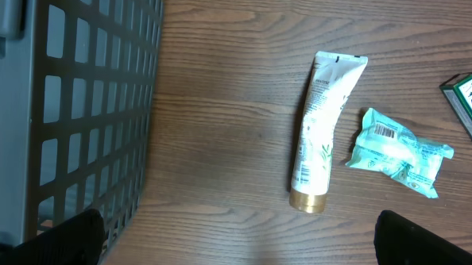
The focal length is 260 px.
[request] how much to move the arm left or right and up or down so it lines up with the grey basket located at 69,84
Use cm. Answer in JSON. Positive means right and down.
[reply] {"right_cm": -10.0, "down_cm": -3.0}
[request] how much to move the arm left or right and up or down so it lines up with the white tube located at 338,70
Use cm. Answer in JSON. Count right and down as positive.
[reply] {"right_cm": 12.4, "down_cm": -0.4}
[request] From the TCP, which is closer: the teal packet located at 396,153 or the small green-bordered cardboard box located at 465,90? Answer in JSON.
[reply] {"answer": "teal packet"}
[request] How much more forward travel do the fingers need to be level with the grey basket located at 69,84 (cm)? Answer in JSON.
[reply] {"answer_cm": 8.2}
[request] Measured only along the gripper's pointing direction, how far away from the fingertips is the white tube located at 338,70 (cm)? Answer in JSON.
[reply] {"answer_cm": 24.1}
